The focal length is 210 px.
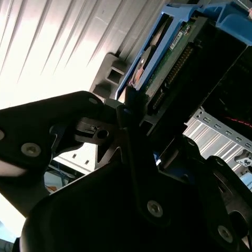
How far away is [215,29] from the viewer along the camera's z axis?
103 mm

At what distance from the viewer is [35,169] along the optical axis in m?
0.07

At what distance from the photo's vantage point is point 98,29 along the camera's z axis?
0.41 meters

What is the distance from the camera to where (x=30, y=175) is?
2.81 inches

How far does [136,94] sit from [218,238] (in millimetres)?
110

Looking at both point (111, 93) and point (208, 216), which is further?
point (111, 93)

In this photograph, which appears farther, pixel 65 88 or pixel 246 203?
pixel 65 88

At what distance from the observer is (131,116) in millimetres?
118

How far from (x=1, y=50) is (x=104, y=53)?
0.22 metres

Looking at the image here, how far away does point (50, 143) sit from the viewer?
0.08 m

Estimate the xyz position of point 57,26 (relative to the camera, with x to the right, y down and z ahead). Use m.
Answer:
(-0.136, -0.198, 0.411)

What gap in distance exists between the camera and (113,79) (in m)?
0.42

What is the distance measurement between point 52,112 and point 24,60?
42.5 centimetres

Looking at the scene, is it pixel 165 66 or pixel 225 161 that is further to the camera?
pixel 225 161

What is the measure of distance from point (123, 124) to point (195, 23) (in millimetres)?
69

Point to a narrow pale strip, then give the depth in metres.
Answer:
[177, 39], 0.131 metres

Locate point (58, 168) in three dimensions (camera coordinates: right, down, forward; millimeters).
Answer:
(-465, 293, 1454)

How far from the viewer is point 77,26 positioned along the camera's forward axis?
0.41 metres
